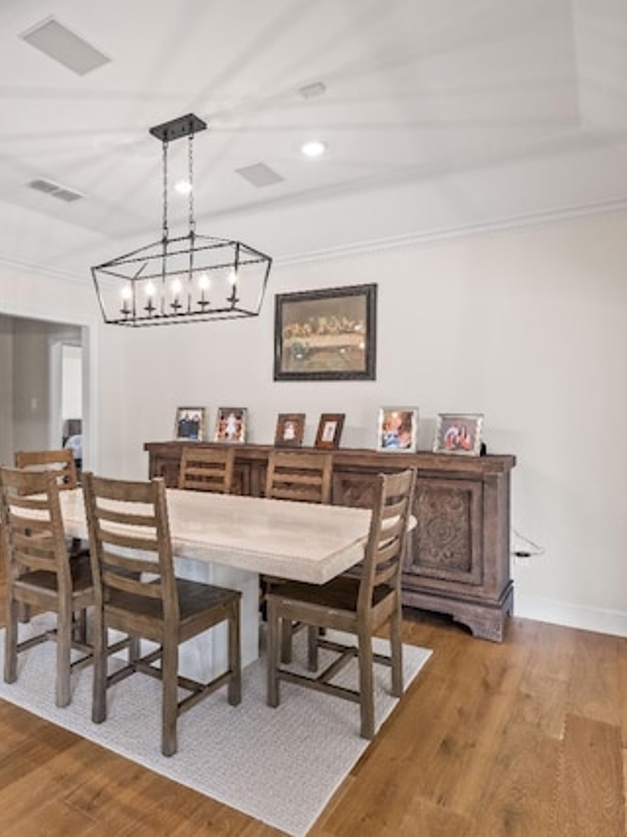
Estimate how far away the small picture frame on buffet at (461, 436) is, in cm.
359.4
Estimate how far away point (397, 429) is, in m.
3.805
